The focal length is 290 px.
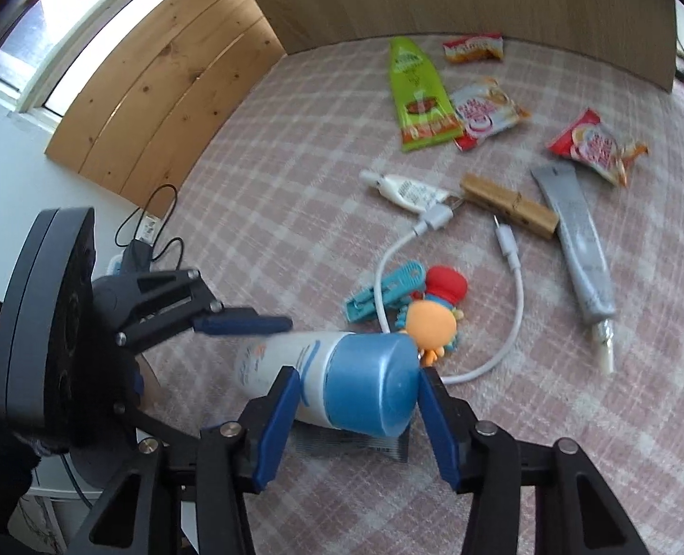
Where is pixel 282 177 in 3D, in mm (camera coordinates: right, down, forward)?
(-55, -92, 255)

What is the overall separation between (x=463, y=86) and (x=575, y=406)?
0.240 metres

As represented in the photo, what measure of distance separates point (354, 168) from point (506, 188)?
0.115m

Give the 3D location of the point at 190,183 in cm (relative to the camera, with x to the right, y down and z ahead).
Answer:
(-23.1, -14.6, 38.6)

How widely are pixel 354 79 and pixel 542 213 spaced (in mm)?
248

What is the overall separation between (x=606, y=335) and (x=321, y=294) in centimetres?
16.9

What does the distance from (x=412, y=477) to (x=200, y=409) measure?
191mm

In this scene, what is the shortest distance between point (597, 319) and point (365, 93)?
264mm

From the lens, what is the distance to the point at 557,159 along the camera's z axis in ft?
0.439

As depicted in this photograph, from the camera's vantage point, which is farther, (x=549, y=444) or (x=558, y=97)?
(x=558, y=97)

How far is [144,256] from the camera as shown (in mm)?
370

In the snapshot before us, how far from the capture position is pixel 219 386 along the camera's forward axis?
214 mm

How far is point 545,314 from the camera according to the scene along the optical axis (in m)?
0.117

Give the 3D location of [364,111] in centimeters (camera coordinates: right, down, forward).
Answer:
(1.8, -15.1, 23.3)

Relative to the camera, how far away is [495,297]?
133mm

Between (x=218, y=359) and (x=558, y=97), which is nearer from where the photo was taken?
(x=558, y=97)

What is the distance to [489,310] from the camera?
13.3 centimetres

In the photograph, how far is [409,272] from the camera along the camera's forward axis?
14.4 cm

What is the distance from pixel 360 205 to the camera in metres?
0.197

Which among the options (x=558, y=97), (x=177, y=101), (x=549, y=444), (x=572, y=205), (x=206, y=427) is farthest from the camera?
(x=177, y=101)

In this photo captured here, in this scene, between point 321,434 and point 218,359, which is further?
point 218,359

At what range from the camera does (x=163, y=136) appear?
35.9 centimetres

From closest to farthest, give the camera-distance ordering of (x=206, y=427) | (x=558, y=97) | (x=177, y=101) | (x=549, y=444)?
(x=549, y=444), (x=558, y=97), (x=206, y=427), (x=177, y=101)
